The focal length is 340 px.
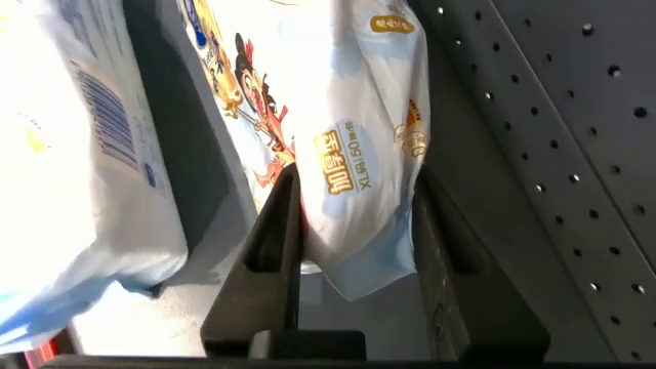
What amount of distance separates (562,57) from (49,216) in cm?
23.6

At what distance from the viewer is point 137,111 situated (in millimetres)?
129

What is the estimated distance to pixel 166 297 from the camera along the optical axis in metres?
0.170

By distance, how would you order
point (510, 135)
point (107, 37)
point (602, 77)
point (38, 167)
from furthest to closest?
1. point (510, 135)
2. point (602, 77)
3. point (107, 37)
4. point (38, 167)

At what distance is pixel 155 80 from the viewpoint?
7.50 inches

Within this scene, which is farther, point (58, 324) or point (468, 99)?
point (468, 99)

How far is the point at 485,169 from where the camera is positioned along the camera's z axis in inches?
8.90

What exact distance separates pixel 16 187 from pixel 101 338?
107 millimetres

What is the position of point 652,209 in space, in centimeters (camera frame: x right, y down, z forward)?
(16.6, 1.2, 16.9)

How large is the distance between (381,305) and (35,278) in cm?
15.7

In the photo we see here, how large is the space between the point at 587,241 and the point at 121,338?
0.871 ft

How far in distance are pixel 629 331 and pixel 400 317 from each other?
0.140 metres

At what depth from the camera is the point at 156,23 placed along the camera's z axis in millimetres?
195

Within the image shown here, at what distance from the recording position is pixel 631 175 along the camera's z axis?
17.1cm

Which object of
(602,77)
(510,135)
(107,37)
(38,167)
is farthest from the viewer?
(510,135)

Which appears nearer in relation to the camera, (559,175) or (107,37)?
(107,37)

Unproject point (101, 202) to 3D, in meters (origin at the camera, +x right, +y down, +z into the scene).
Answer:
(-0.065, 0.005, 0.098)

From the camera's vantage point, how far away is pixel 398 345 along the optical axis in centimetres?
19.0

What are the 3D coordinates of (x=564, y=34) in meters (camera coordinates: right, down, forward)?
(0.127, -0.080, 0.177)

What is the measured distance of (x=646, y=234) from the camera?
175 millimetres

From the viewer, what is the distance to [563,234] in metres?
0.213

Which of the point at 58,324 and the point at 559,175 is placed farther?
the point at 559,175

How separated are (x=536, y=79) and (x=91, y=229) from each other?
0.227m
